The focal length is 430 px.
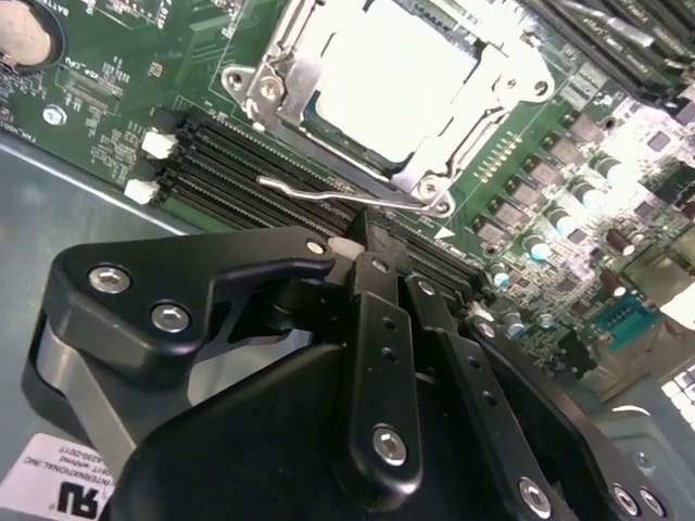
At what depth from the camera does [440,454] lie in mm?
76

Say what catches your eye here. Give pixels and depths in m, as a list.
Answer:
- socket (429, 142): 0.160 m

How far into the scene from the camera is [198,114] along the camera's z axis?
0.158 metres

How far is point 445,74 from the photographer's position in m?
0.147

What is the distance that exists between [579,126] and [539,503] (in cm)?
13.7

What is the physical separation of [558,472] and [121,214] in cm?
17.1

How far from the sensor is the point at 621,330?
20.6cm

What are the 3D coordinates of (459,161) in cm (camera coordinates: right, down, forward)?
(4.4, -3.7, 16.6)

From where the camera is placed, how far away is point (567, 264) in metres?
0.197

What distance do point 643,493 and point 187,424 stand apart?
0.291 ft

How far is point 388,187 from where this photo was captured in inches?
6.88

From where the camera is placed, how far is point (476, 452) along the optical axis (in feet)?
0.243

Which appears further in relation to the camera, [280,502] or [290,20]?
[290,20]

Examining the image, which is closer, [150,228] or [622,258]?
[150,228]

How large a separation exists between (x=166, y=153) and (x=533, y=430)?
14.2 centimetres

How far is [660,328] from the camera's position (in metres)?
0.195

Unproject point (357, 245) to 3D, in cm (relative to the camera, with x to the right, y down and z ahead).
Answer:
(0.4, -0.4, 14.0)

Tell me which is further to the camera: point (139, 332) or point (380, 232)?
point (380, 232)
